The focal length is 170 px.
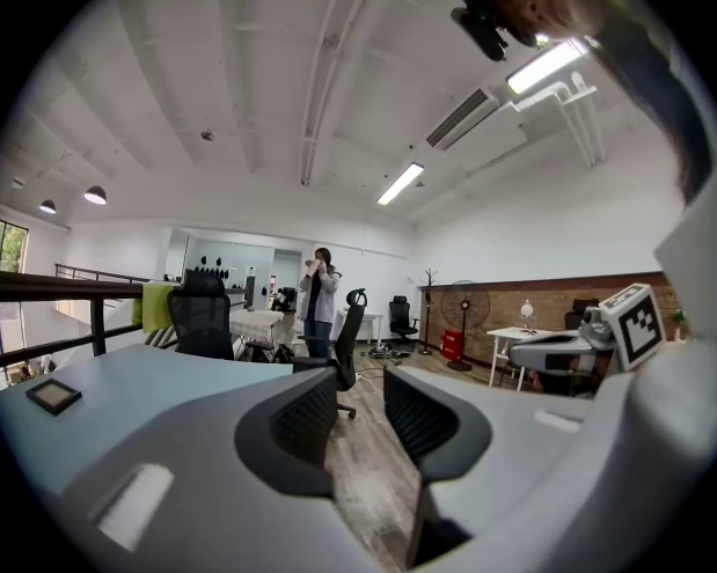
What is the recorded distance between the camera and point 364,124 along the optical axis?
6.287 ft

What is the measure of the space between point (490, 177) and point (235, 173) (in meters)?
4.81

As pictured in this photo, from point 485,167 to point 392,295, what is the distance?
3.09 m

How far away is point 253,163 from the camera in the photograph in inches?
106.93

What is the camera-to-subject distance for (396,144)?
7.173 feet

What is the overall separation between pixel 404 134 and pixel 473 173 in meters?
1.28

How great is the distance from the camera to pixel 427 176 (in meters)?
2.64

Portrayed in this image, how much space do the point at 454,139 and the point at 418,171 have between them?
0.68 meters

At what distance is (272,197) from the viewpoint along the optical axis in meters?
3.10

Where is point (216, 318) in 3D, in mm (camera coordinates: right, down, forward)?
(-1040, 242, 1073)

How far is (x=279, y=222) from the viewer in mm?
3125

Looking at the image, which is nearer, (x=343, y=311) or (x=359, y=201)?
(x=343, y=311)

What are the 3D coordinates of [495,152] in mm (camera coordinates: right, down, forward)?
(1904, -1883, 1660)

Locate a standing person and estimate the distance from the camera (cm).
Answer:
(320,303), 184.2 cm

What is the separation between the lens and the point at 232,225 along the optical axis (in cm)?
279.6

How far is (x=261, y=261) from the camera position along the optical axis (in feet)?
15.05

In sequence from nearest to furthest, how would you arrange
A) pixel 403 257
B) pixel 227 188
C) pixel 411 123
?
1. pixel 411 123
2. pixel 227 188
3. pixel 403 257
